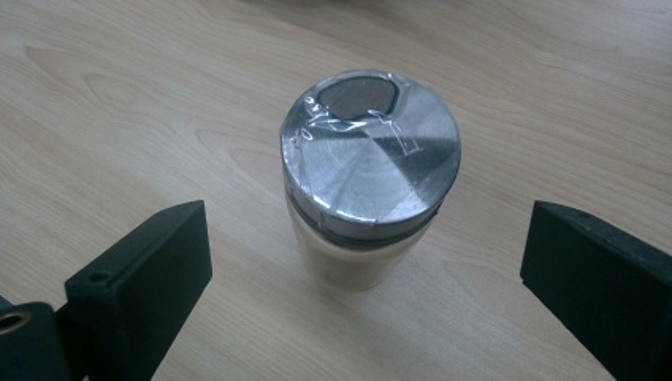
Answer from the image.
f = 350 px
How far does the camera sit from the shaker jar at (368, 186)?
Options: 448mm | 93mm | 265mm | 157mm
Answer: 93mm
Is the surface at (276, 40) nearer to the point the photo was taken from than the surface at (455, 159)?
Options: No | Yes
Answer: No
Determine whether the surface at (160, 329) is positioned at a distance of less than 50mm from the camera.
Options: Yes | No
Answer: No
